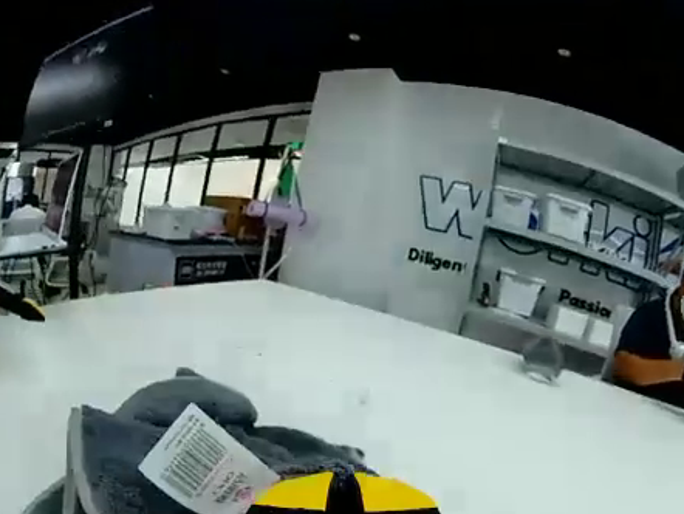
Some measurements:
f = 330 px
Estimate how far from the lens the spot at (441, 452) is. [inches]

Maybe 12.8 in.

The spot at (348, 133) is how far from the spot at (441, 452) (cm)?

Close to 281.0 cm.

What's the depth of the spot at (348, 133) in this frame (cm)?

The depth is 279.2 cm.

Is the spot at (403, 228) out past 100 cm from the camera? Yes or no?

yes

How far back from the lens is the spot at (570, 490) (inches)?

Somewhere near 9.7 in.

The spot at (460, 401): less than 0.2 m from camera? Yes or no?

no

